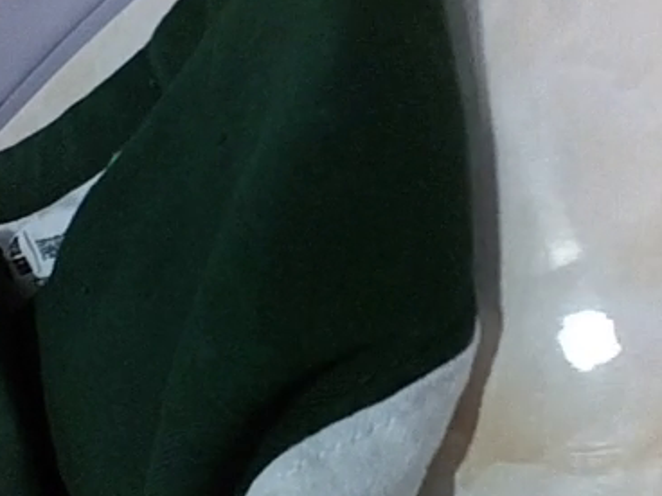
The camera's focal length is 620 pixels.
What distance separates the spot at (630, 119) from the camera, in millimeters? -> 79 millimeters
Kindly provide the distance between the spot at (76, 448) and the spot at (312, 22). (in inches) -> 4.2 inches
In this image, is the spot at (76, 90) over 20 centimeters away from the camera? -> no
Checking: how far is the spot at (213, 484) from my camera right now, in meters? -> 0.094 meters
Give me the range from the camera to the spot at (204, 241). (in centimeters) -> 11.0 centimeters
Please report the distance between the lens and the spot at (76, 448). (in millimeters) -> 129 millimeters
